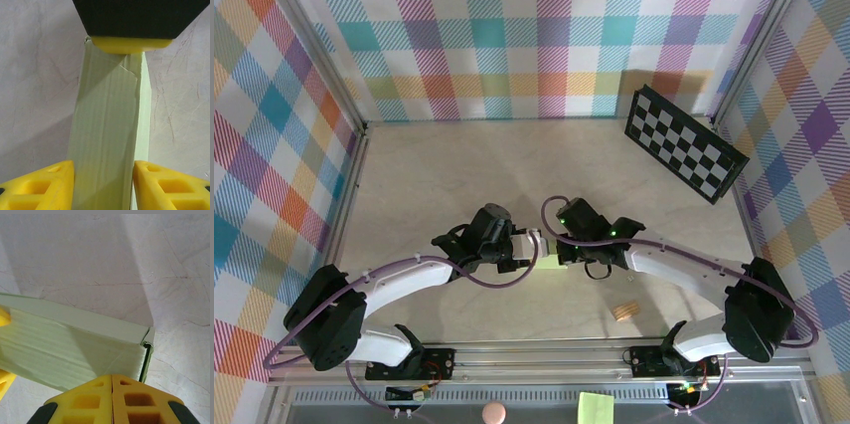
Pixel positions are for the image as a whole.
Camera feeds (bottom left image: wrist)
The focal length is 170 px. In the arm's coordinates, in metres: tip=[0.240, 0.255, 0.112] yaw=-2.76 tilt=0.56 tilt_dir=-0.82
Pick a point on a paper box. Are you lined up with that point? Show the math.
Paper box: at (73, 350)
Where the gripper would land: (132, 356)
Gap right in the image: about -0.023 m
Gap up in the image: about 0.019 m
Image right, in the arm's axes = (cos(yaw), sin(yaw)) = (cos(-2.76), sin(-2.76)) = (-0.928, -0.372)
Image up, in the arm's axes = (-sin(yaw), cos(yaw)) = (0.372, -0.928)
Move = gap right * image right + gap up * image up = -0.023 * (-0.928, -0.372) + 0.019 * (0.372, -0.928) = (0.028, -0.009) m
New position = tip + move = (0.240, 0.255) + (0.028, -0.009) = (0.268, 0.246) m
Distance to move = sqrt(0.028^2 + (-0.009)^2) = 0.029 m
Lined up (within 0.02 m)? 0.029 >= 0.02, so no
